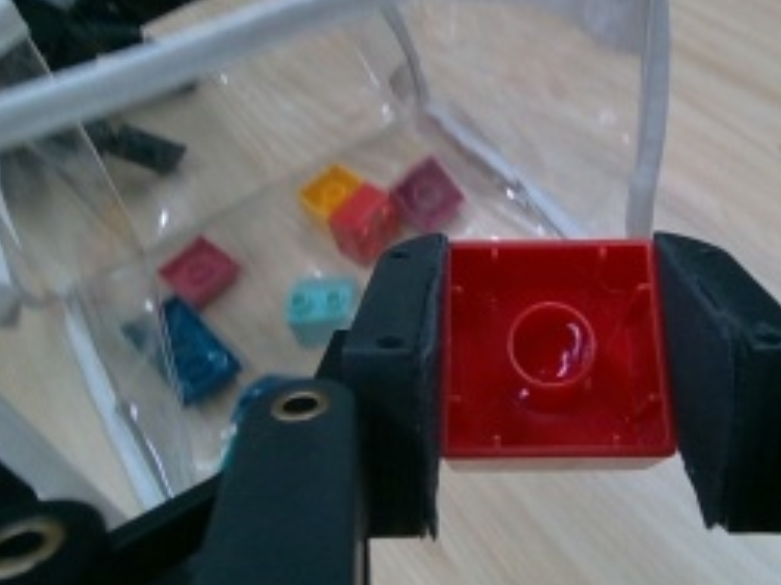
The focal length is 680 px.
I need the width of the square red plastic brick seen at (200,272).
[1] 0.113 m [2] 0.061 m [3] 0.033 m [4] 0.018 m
3
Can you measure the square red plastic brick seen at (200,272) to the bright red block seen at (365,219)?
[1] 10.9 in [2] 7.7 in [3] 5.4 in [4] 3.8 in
4
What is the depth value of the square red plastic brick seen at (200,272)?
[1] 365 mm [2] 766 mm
1
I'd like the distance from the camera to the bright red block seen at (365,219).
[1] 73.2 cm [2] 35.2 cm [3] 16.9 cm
2
